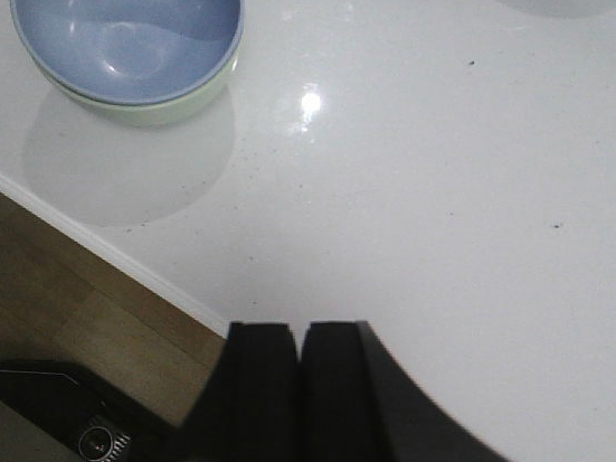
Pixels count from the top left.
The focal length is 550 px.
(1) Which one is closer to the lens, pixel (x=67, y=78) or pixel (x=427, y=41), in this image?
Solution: pixel (x=67, y=78)
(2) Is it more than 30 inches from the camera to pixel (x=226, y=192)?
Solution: no
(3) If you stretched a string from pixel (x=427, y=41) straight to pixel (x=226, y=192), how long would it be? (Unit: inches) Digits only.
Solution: 7.8
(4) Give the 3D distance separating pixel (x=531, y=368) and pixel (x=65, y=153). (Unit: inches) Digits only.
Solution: 13.0
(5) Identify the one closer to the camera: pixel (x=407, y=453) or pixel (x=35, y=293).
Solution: pixel (x=407, y=453)
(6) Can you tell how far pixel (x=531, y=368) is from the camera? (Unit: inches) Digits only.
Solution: 13.6
